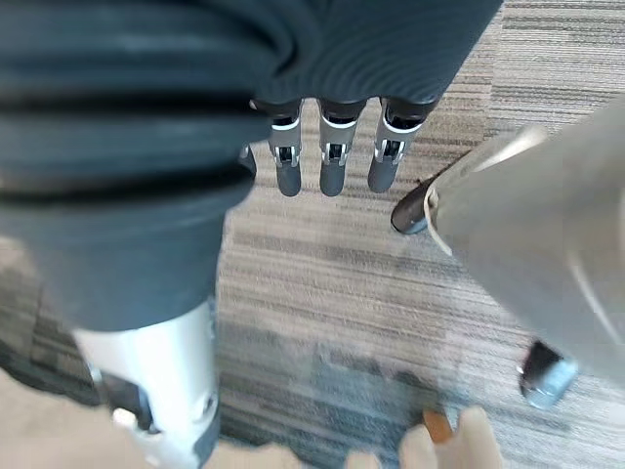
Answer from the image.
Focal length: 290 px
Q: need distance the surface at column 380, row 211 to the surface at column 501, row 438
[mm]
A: Just about 463 millimetres.
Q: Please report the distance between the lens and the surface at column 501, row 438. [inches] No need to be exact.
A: Depth: 21 inches.
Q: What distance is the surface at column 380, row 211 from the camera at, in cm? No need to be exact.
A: Estimated at 58 centimetres.
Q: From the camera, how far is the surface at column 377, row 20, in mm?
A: That's 59 millimetres.
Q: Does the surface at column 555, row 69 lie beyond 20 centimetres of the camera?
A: Yes
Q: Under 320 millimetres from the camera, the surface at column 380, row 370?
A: No
